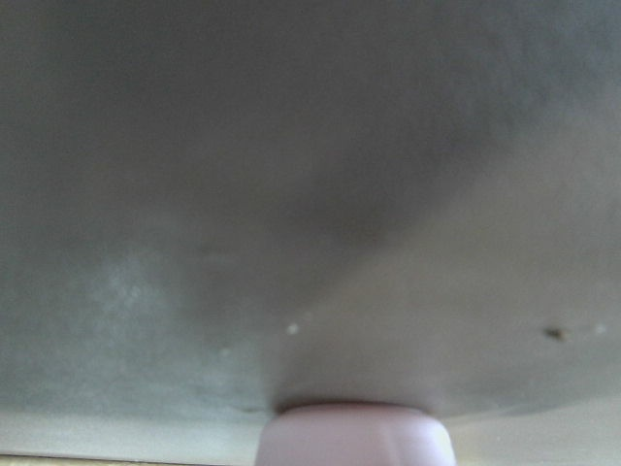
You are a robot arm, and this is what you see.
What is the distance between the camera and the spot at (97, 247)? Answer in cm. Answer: That's 4.8 centimeters.
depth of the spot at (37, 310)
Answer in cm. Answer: Close to 6.5 centimeters.
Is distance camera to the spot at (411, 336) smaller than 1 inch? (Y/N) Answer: N
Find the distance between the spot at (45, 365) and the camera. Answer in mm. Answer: I'd estimate 92 millimeters.
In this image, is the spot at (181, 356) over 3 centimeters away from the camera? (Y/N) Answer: Y
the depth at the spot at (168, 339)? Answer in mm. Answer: Estimated at 75 millimeters.
